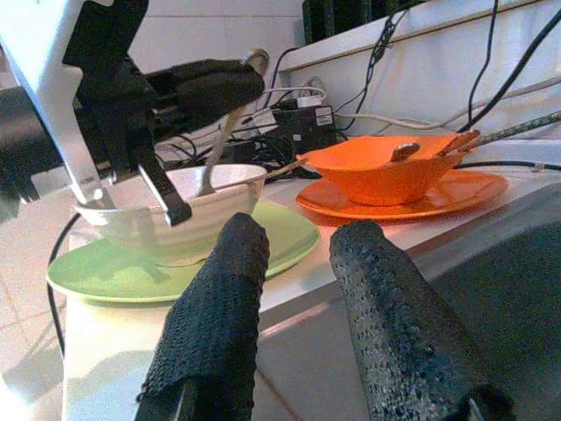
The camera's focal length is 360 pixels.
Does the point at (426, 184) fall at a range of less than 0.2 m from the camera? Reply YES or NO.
NO

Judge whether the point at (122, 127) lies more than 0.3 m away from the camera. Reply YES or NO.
NO

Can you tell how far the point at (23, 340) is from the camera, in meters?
0.742

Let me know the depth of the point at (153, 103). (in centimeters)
18.6

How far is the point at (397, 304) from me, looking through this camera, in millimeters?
66

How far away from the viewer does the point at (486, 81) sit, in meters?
0.468

